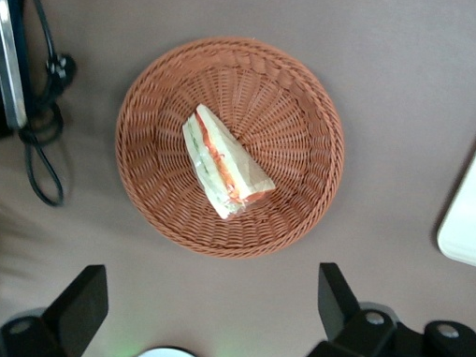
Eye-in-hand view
The basket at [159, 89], left or right of the fingertips, and how much? Roughly is fine. Answer: left by 12 centimeters
Give the along-axis distance from the fingertip plane to the sandwich. Roughly is fine. Answer: ~26 centimeters
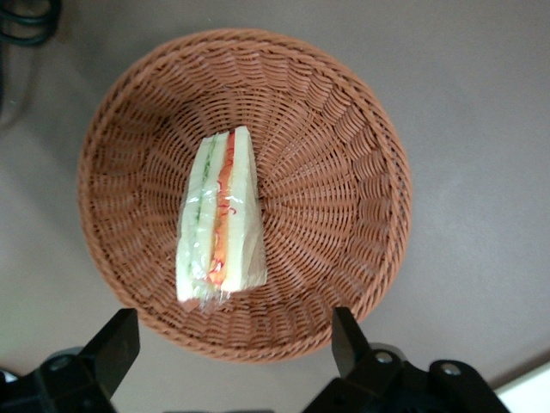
The basket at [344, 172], left or right of the fingertips, and how much? Roughly is fine. Answer: right by 8 centimeters
Give the along-axis distance from the fingertip plane to the basket. Roughly is fine. Answer: ~16 centimeters
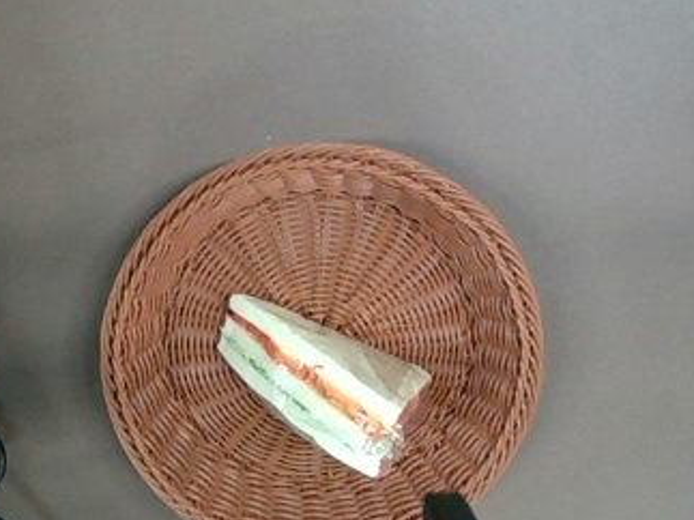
The sandwich, left or right of the fingertips, and how much? Roughly is fine. Answer: right by 3 centimeters
Give the along-axis distance from the fingertip plane to the sandwich. Roughly is fine. Answer: ~34 centimeters
